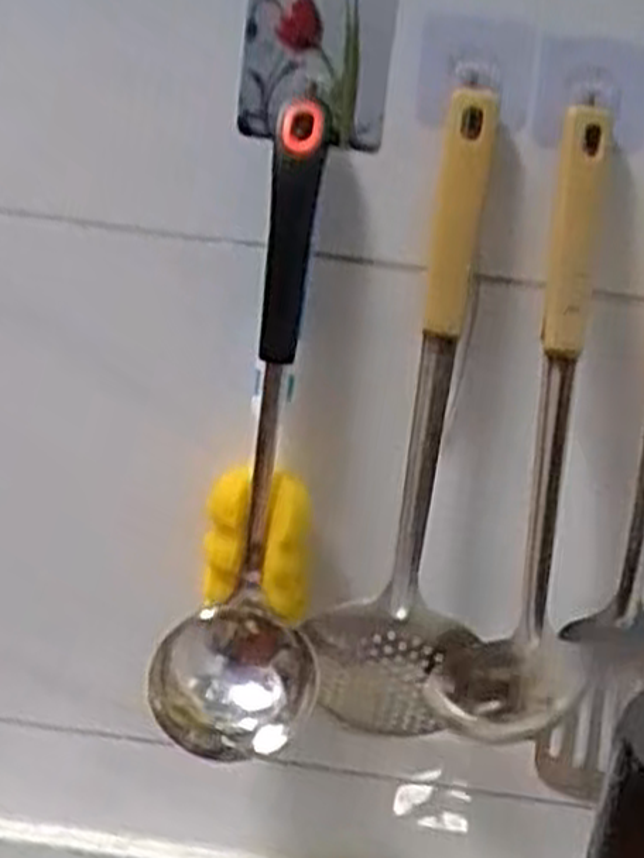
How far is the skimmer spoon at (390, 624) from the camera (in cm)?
57.9
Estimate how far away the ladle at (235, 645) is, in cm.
55.1
